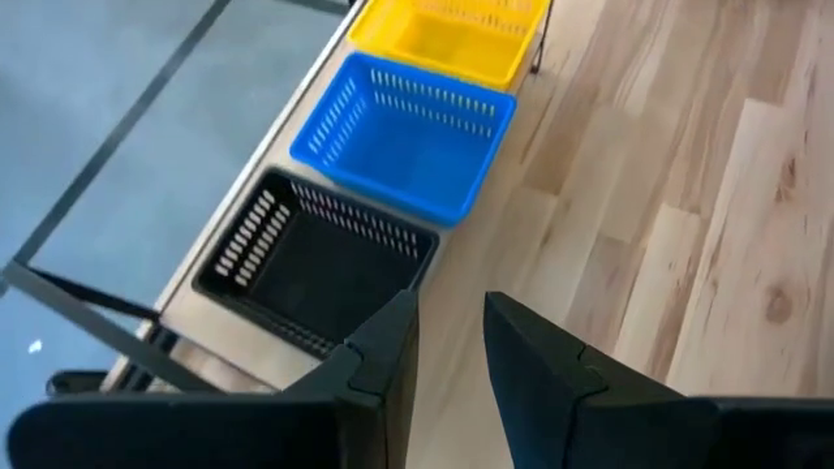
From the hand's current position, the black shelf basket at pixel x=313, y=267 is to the left.
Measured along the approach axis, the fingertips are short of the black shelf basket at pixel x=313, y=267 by 25.6 centimeters.
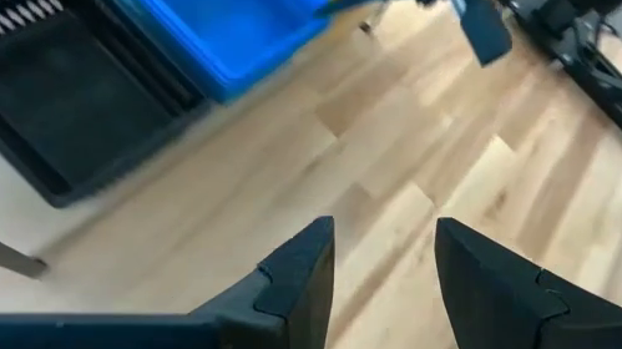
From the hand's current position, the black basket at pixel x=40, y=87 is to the left.
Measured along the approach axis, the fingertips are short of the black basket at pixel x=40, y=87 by 21.4 centimeters.
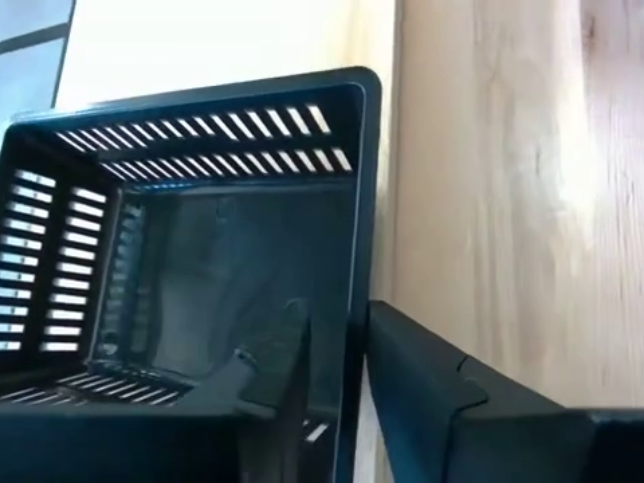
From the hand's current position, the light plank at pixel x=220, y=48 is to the left.
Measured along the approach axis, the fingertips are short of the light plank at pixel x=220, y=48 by 16.4 centimeters.
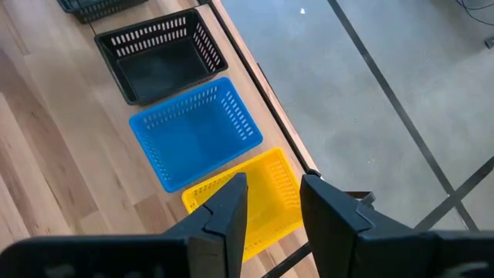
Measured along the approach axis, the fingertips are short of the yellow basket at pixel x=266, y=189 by 27.5 centimeters.
